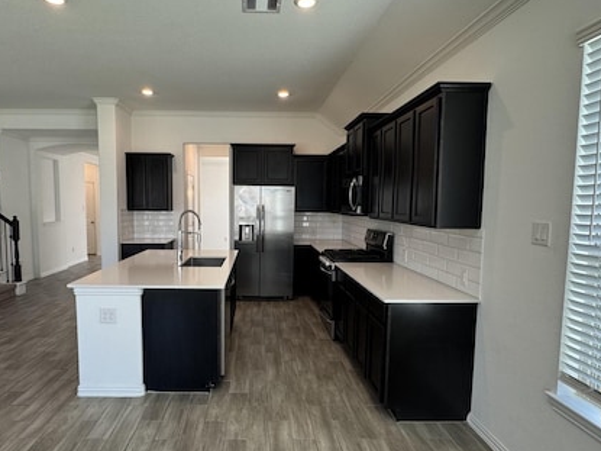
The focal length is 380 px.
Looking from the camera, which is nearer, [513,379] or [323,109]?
[513,379]

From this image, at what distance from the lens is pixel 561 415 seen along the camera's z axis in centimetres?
199

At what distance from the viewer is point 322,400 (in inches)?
117

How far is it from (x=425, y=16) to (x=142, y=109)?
4.55 m

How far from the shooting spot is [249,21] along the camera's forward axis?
2979 mm

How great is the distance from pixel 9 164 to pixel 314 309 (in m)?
5.63

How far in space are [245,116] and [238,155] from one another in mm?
829

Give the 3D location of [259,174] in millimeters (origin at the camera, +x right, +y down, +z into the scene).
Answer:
(-657, -765, 5810)

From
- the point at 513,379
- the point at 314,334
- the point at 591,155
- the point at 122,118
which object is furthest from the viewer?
the point at 122,118

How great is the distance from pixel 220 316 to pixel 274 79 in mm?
2853

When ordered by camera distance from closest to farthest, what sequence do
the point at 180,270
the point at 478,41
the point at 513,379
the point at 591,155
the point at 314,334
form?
the point at 591,155, the point at 513,379, the point at 478,41, the point at 180,270, the point at 314,334

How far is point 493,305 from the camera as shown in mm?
2567

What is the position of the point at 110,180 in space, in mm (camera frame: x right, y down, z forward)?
(-2756, -639, 5243)

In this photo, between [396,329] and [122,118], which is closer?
[396,329]

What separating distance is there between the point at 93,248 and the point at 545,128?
1054 cm

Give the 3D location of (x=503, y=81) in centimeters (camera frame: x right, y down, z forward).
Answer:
(123, -88, 251)

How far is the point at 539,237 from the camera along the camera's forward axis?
2182 mm

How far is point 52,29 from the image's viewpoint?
3039 millimetres

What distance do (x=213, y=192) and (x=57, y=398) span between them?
665 centimetres

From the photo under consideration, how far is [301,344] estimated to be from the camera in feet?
13.5

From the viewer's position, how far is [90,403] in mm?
2737

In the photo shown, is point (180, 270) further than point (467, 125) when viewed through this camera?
Yes

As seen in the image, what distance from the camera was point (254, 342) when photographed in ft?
13.5
